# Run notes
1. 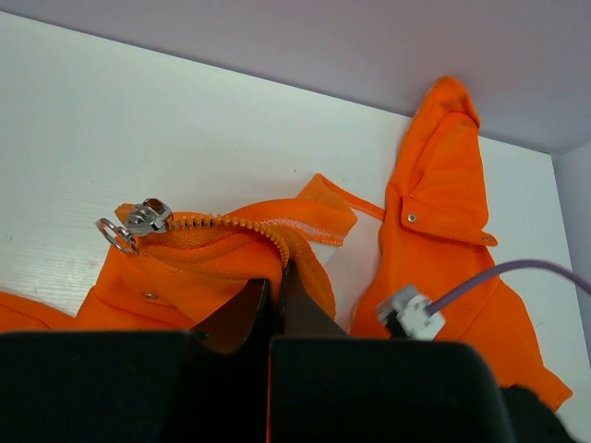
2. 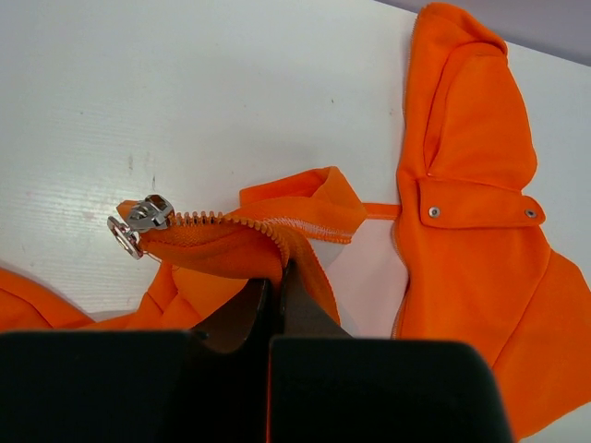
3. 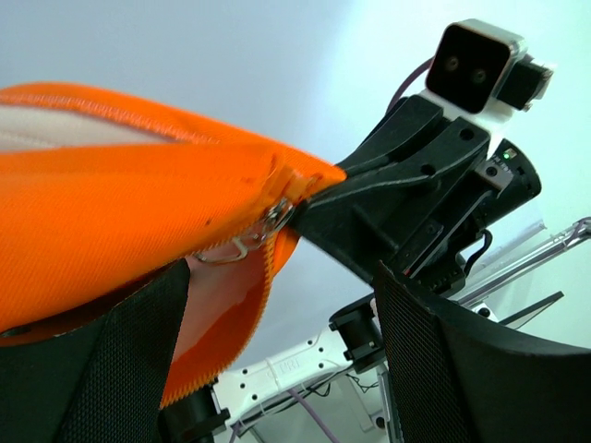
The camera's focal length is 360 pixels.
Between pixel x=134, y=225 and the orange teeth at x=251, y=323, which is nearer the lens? pixel x=134, y=225
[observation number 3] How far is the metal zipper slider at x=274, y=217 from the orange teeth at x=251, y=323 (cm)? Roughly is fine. 4 cm
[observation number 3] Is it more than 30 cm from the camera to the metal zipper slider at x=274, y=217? no
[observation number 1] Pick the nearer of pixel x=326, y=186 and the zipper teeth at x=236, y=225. the zipper teeth at x=236, y=225
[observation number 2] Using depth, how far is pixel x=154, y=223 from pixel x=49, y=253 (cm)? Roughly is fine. 28 cm
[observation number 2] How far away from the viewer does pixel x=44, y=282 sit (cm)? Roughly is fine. 33 cm
